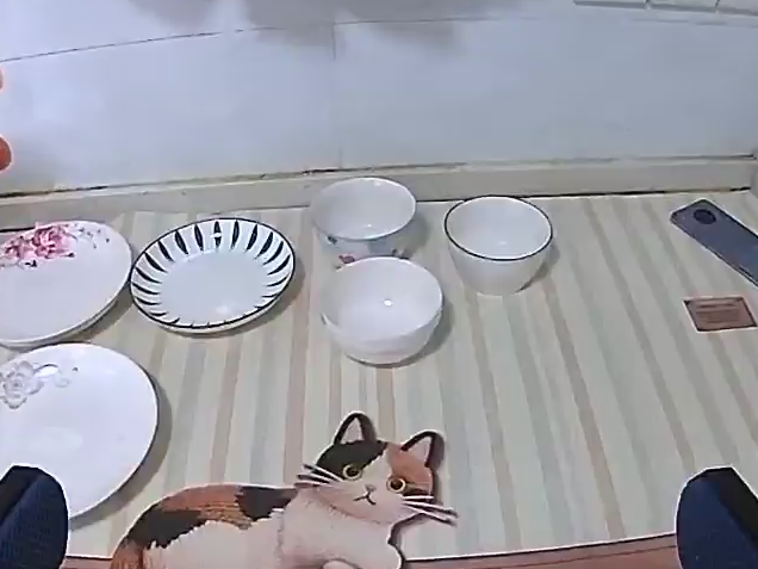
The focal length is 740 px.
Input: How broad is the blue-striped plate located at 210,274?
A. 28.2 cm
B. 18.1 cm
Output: B
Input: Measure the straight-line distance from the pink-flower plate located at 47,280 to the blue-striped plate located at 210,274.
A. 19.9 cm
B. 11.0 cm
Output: A
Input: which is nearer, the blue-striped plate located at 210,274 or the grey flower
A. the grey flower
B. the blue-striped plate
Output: A
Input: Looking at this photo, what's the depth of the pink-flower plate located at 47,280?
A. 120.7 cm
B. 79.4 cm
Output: B
